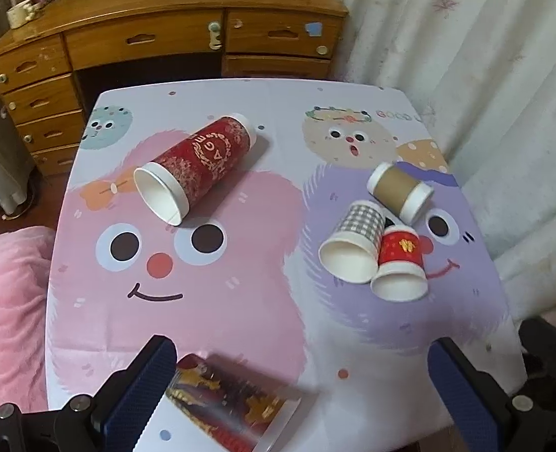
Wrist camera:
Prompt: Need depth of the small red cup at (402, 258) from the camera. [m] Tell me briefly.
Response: Roughly 0.351 metres from the viewpoint.

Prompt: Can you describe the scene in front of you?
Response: I see a table covered with a print of cartoon faces, with several paper cups lying or standing on it. A wooden piece of furniture with drawers is behind the table, and pale curtains hang on the right. Dark gripper fingers show at the bottom of the view.

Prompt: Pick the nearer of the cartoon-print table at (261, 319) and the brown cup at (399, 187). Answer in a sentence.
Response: The cartoon-print table is in front.

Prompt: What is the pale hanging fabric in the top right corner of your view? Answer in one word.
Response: Curtain

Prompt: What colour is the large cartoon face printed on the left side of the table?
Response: The large cartoon face is pink.

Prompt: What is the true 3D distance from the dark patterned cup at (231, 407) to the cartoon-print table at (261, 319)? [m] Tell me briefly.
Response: About 0.132 metres, straight-line.

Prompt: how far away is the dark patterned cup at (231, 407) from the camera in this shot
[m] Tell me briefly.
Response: Roughly 0.239 metres.

